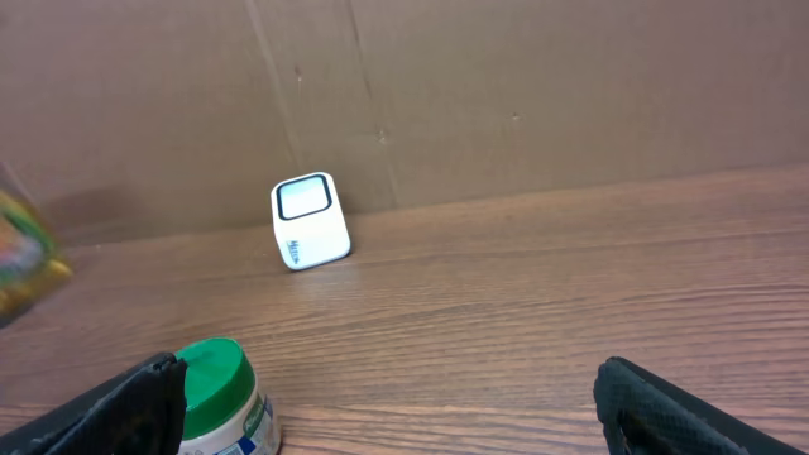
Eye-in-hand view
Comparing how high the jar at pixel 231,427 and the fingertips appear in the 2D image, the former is lower.
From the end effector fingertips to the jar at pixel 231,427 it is 21.3 centimetres.
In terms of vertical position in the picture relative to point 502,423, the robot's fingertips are further up.
